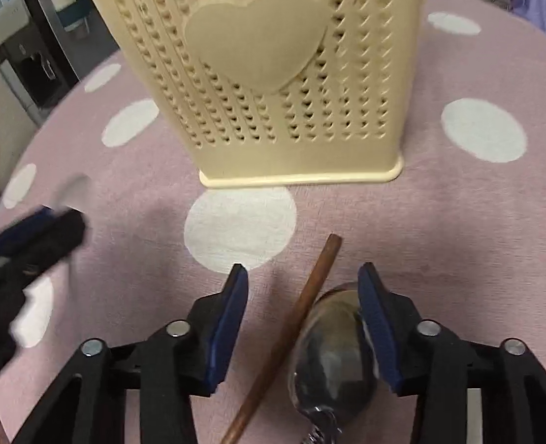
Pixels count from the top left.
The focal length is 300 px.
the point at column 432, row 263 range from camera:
138mm
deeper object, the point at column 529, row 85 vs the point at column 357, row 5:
The point at column 529, row 85
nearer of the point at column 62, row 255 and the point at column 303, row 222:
The point at column 62, row 255
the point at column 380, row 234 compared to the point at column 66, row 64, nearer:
The point at column 380, row 234
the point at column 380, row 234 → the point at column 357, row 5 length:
113mm
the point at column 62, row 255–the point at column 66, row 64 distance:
830mm
